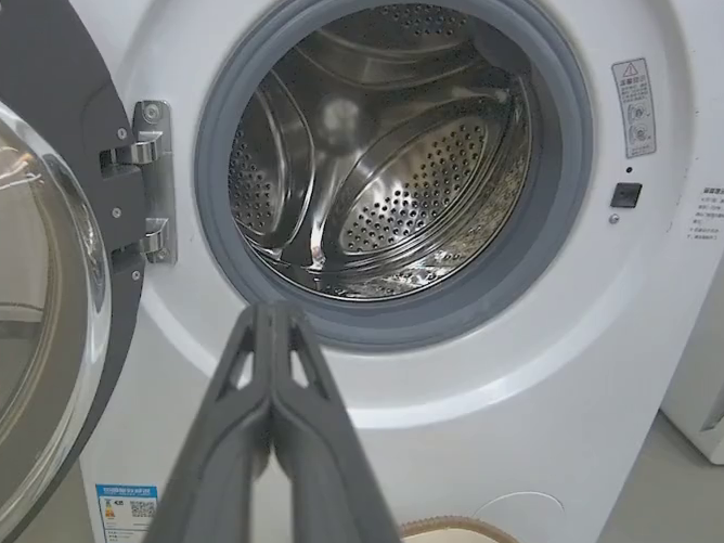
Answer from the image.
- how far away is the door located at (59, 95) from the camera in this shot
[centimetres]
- 30.2 cm
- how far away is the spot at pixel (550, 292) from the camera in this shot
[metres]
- 0.532 m
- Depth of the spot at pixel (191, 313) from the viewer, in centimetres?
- 48.5 cm
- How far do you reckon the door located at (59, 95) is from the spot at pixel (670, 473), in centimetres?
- 98.0 cm
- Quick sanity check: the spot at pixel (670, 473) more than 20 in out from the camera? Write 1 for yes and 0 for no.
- 1
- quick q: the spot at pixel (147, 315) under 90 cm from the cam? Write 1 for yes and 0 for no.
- 1
